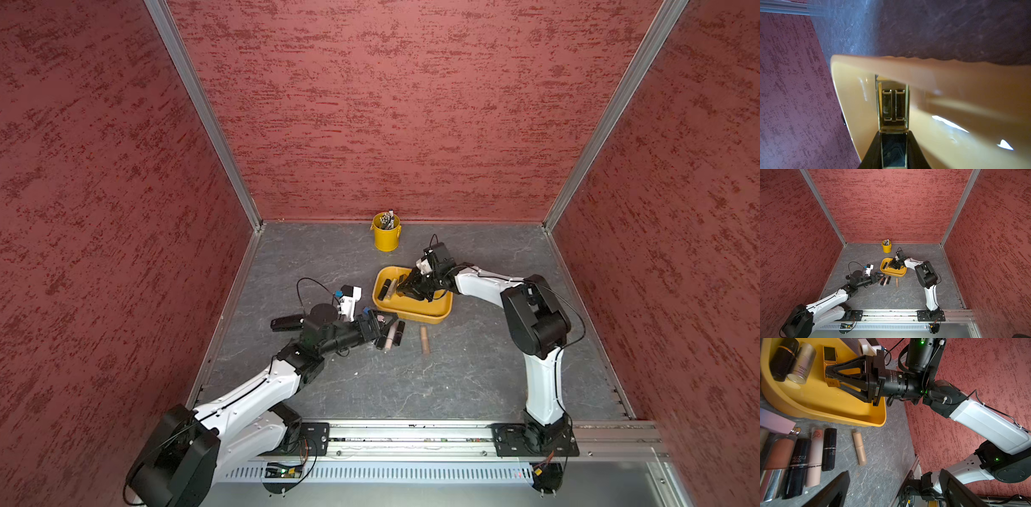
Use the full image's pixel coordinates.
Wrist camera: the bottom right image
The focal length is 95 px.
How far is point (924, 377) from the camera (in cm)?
21.1
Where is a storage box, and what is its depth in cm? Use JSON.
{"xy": [818, 414], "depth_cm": 13.4}
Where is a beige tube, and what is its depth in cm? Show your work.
Location: (859, 449)
Edges: (856, 432), (863, 465)
Apparent size = √((863 - 856)² + (465 - 432)²) = 34 px
Physical size ≈ 8.5 cm
Distance from the camera = focal length × physical size / apparent size = 95 × 8.5 / 34 = 23.8 cm
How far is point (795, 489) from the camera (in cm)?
13.2
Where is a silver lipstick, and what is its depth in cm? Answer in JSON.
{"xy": [802, 363], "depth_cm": 16.6}
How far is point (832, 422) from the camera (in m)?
0.216
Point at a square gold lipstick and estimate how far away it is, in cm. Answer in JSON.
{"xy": [830, 355], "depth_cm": 19.2}
